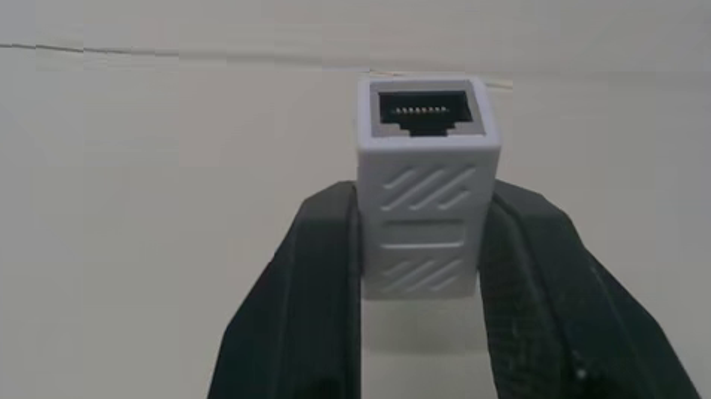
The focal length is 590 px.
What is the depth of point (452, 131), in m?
0.081
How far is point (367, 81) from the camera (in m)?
0.087
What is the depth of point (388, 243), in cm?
9.0
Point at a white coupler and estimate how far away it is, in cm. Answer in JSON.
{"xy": [427, 176], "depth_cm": 8.2}
